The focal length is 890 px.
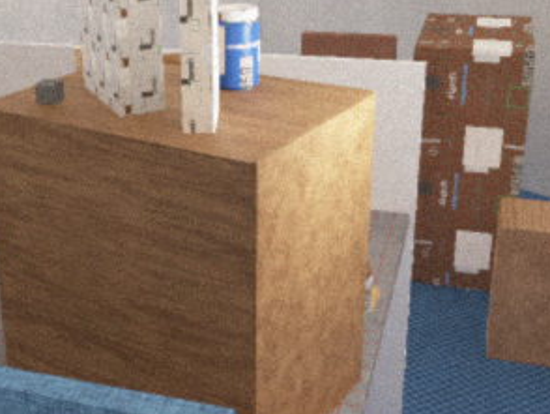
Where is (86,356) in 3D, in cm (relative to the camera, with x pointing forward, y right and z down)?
(123.2, -26.3, 21.0)

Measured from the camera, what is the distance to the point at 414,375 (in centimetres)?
277.7

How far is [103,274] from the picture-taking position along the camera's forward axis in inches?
45.56

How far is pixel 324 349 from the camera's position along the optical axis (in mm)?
1255

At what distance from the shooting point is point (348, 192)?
1217mm

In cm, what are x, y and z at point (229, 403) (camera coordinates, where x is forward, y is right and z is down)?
(111.9, -5.8, 24.5)

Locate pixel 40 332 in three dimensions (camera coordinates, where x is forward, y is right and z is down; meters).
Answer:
(1.268, -0.340, 0.183)

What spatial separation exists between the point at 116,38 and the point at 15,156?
0.224 meters

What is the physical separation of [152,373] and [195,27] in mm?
462

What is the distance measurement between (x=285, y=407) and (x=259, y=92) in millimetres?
424

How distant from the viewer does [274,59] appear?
193.2 cm

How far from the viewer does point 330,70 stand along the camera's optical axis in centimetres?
191.4

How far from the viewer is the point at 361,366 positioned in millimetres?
1443

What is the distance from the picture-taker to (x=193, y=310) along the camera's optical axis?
3.595 feet

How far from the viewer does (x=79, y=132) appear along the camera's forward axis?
109.2 cm

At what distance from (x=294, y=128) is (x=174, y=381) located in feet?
1.192
